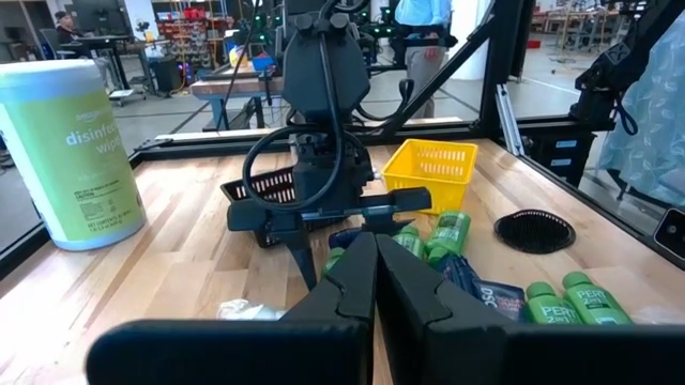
Operator: Is the claw currently positioned right of the black disc?
Robot: nope
Operator: Looking through the camera, how would the green bottle at (597, 308) have to move, left/right, up/down and forward/back, to end up at the black basket at (272, 183)? Give it in cm.
Robot: left: 30.6, up: 10.8 and forward: 21.3
Operator: Up or down: where is the black disc in the image relative to the green bottle?
Robot: up
